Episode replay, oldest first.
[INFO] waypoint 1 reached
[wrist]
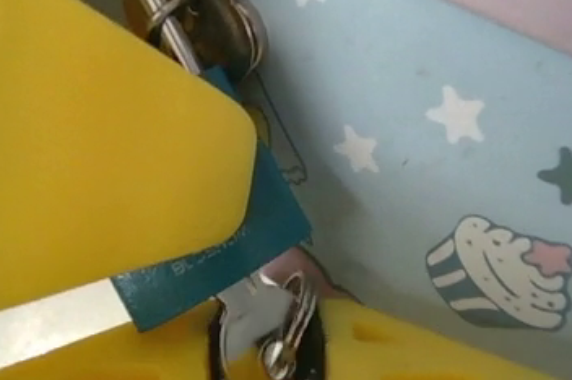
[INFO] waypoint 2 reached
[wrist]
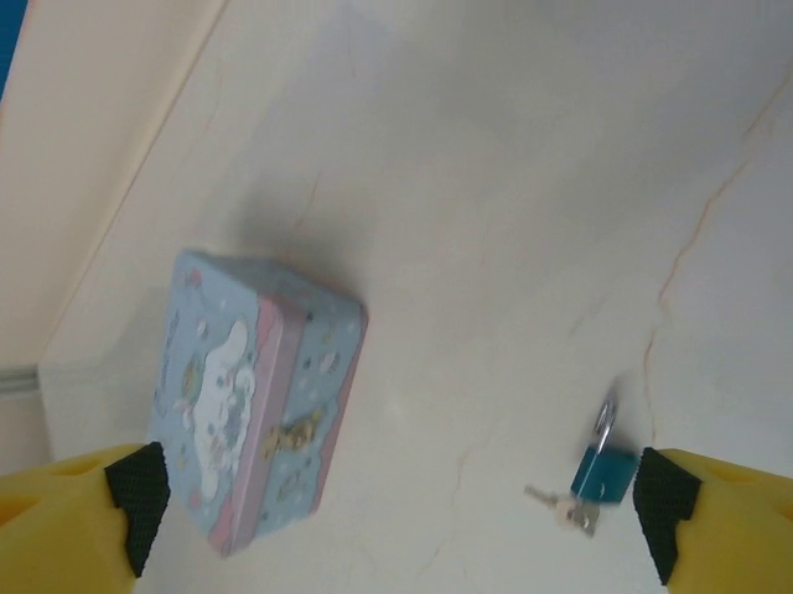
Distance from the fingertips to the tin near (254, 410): 21.0 cm.
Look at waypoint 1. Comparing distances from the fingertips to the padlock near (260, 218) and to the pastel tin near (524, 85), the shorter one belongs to the padlock.
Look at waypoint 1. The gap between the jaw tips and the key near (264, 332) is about 1.8 cm.
